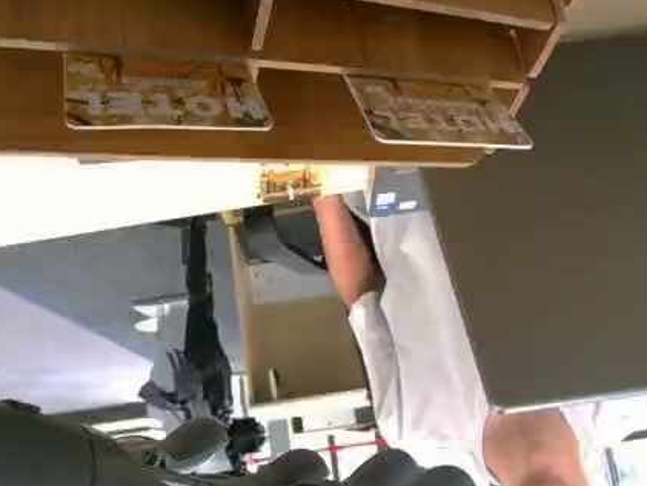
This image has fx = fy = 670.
Q: How far away does the spot at [160, 122] sit from the point where this was shot? Measure in inches.
A: 7.0 inches
Q: Check whether the distance from the camera to the spot at [411, 240] exceeds 20 inches.
A: Yes
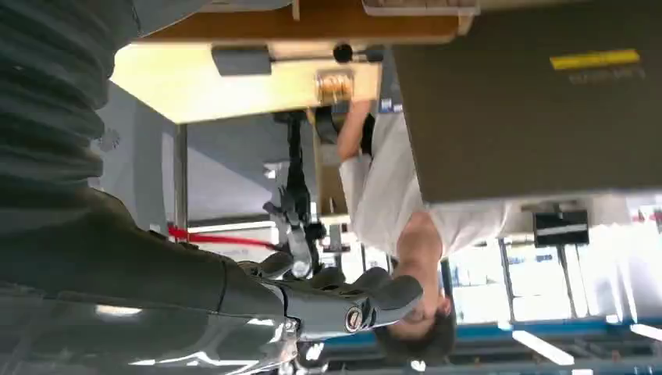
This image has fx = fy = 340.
Q: How far away does the spot at [306, 218] sit from the point where this was shot? Measure in inches.
A: 81.6 inches
Q: Check whether the distance from the camera to the spot at [306, 258] exceeds 42 inches.
A: Yes
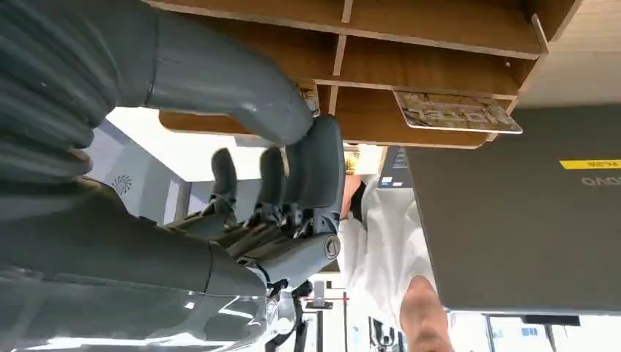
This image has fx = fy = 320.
Q: How far away does the card at pixel [456, 113] sit from the point where this was shot? Measure in inches.
A: 6.2 inches
Q: Check whether the distance from the camera to the spot at [507, 29] exceeds 2.8 inches.
A: Yes
